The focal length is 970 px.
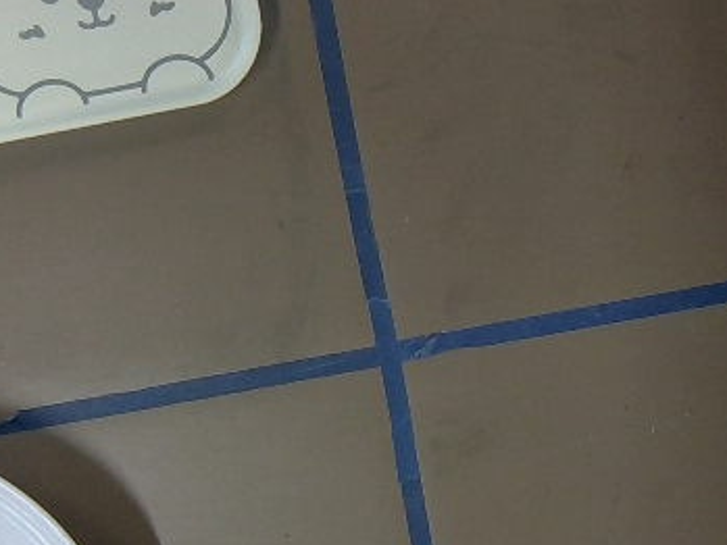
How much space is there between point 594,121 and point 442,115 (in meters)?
0.069

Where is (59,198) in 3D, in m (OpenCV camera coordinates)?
(-0.136, -0.033, 0.450)

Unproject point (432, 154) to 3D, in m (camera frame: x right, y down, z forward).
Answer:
(0.031, -0.053, 0.445)

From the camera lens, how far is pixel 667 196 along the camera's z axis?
444 millimetres

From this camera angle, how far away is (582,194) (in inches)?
17.51

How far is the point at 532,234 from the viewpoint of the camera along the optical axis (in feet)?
1.466

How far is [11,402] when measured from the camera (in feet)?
1.506

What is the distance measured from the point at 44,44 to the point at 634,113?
0.263 m

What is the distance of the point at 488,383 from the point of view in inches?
17.86

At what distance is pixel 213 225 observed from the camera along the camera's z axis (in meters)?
0.450

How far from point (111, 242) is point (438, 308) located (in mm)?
152

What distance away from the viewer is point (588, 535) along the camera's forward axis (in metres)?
0.459

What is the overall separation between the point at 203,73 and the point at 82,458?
7.36 inches

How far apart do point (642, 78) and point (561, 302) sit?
0.108m

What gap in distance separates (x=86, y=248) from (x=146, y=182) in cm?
4.1

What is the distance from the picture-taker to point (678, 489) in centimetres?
45.6

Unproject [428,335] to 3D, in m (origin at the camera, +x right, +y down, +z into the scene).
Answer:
(0.030, 0.030, 0.452)

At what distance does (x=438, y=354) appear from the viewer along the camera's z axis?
453 millimetres
